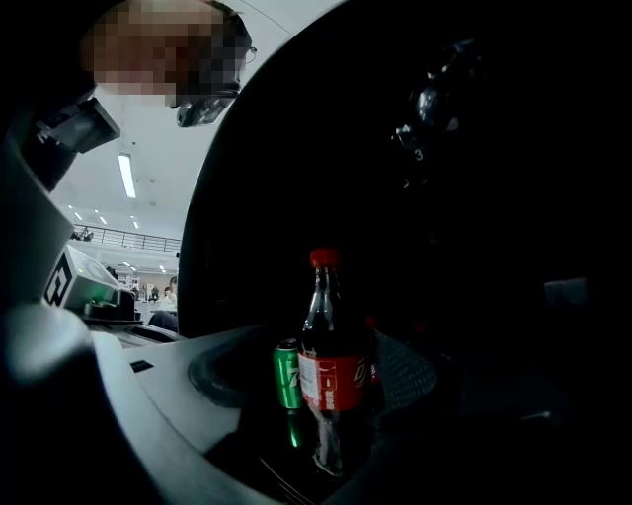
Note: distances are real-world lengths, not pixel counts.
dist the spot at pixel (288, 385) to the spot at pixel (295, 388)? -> 13 millimeters
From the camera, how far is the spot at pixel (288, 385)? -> 193 millimeters
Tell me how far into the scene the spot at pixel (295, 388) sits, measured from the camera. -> 194 millimeters
